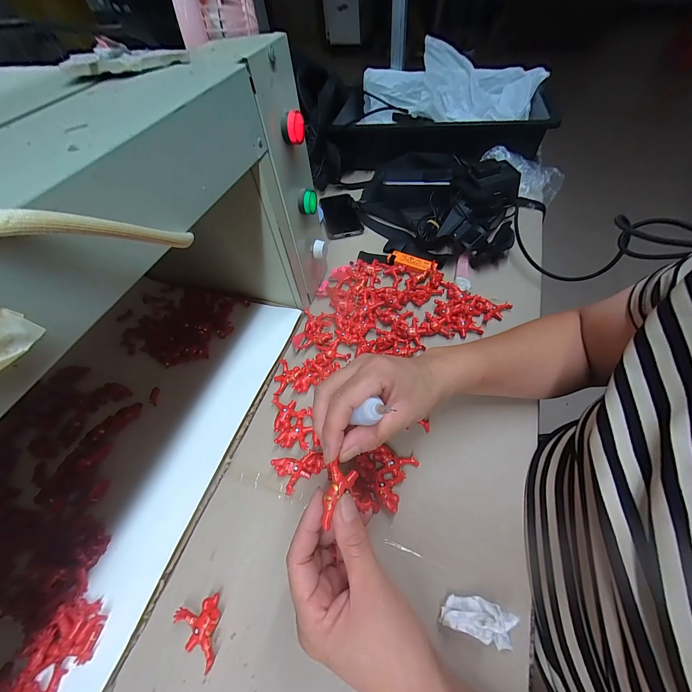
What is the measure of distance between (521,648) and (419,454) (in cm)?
16.0

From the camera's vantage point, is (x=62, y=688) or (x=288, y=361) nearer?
(x=62, y=688)

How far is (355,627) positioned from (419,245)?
1.555 ft

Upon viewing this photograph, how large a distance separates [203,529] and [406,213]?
1.902 feet

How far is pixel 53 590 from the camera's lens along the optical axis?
25.0cm

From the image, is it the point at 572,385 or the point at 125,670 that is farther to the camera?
the point at 572,385

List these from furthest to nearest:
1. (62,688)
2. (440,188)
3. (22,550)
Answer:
1. (440,188)
2. (22,550)
3. (62,688)

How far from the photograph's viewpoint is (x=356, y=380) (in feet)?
0.721

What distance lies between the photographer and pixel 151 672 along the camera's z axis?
9.42 inches

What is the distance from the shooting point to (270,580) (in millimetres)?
270

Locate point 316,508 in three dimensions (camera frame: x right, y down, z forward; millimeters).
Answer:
(-21, 114, 207)

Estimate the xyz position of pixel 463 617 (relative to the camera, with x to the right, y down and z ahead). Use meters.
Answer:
(0.091, 0.212, 0.230)

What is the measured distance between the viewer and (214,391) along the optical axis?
1.234ft

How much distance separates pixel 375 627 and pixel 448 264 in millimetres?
452

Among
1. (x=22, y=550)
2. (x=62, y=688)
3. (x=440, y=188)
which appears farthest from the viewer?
(x=440, y=188)

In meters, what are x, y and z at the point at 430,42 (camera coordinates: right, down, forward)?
(0.199, -0.717, 0.697)

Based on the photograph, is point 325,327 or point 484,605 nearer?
point 484,605

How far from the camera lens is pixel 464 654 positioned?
0.766ft

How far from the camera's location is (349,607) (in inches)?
7.14

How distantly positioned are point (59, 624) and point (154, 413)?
7.35 inches

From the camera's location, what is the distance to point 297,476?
1.010 feet

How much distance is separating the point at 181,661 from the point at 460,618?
0.229 meters

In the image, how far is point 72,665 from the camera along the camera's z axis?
23.3cm
